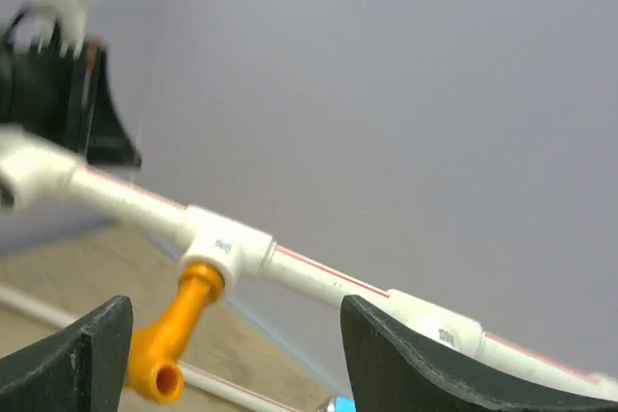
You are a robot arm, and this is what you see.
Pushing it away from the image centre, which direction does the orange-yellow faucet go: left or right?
left
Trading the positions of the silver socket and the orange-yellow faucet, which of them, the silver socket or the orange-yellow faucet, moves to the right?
the silver socket
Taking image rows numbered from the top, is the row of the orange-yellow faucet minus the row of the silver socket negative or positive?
positive
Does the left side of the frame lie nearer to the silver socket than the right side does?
yes
